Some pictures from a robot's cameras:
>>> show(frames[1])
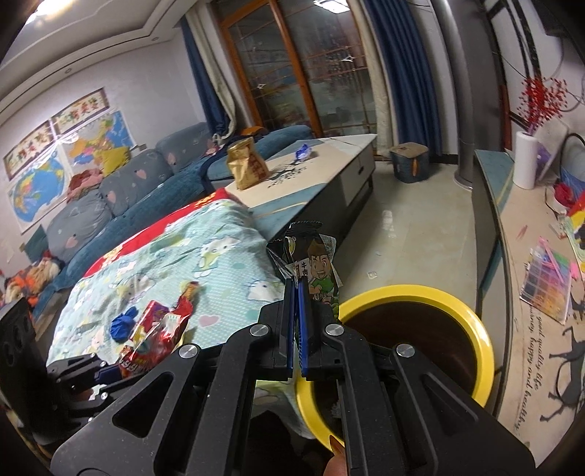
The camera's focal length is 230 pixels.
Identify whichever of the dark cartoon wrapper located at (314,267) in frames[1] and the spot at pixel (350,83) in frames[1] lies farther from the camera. spot at pixel (350,83) in frames[1]
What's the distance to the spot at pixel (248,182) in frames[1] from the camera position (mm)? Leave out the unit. 1166
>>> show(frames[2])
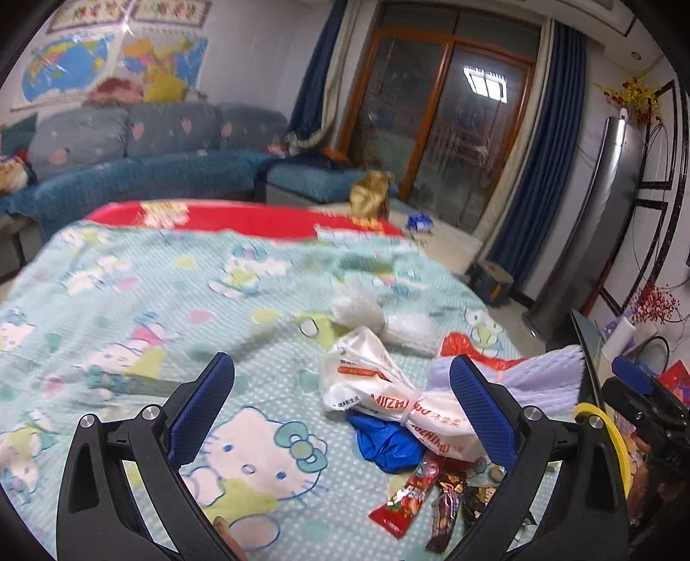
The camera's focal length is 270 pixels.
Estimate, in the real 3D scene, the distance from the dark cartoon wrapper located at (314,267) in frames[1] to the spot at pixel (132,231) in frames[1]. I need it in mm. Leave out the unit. 2164
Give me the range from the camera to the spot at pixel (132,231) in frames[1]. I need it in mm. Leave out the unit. 1696
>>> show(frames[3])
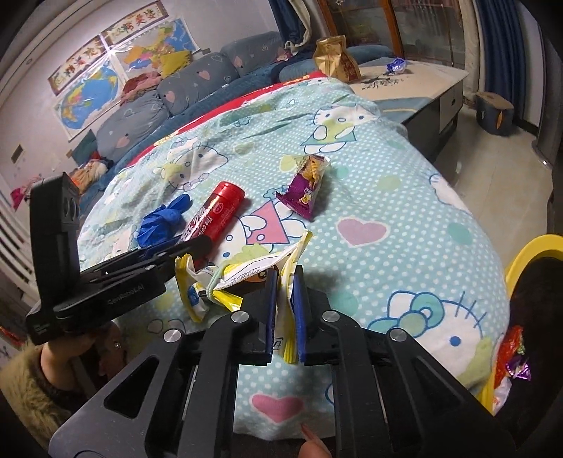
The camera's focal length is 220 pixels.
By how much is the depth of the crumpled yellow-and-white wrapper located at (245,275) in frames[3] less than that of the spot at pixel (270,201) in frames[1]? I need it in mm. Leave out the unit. 823
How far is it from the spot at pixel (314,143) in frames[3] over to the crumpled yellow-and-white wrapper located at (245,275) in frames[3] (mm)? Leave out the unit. 188
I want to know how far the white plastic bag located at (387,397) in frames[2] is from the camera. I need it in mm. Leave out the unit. 185
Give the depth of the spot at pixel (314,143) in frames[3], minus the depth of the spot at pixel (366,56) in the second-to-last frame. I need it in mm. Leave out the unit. -1775
